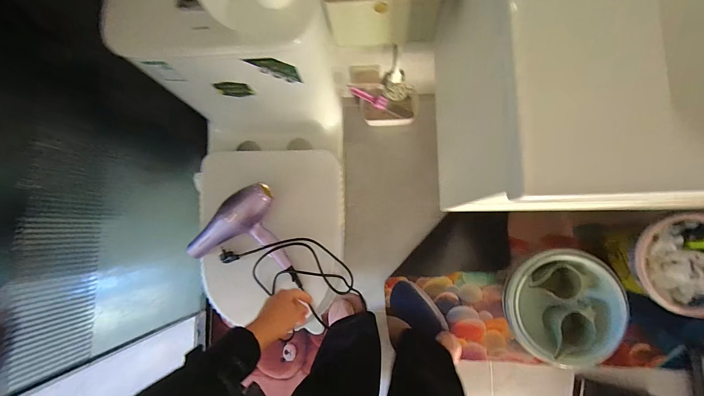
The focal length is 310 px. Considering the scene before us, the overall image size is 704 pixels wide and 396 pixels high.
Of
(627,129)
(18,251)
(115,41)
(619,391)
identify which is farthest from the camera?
(619,391)

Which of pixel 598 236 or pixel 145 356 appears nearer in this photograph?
pixel 145 356

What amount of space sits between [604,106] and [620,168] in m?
0.19

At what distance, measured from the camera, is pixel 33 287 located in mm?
630

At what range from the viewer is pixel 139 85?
34.20 inches

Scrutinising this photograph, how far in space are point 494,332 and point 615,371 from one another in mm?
424

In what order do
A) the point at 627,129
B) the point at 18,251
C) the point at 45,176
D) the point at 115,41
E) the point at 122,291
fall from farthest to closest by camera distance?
the point at 627,129 > the point at 122,291 > the point at 45,176 > the point at 18,251 > the point at 115,41

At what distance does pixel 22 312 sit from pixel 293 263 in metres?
0.53

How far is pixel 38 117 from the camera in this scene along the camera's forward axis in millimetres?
690

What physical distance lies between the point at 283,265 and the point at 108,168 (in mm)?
549

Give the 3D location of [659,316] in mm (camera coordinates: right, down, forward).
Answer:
(1104, 427, 1101)

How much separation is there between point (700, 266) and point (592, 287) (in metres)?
0.26

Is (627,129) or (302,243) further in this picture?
(627,129)

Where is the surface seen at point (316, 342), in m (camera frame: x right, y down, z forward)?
(-0.131, 0.540, 1.142)

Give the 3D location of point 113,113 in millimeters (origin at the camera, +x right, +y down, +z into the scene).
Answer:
(-645, -228, 827)

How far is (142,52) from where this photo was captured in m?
0.56

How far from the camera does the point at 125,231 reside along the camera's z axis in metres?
0.82

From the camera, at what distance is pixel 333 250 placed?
76.3 cm

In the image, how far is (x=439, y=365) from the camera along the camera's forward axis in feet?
3.41

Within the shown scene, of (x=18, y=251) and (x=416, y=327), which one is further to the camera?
(x=416, y=327)

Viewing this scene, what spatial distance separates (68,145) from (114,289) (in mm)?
373

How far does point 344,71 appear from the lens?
1.10 meters

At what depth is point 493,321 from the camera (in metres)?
1.12
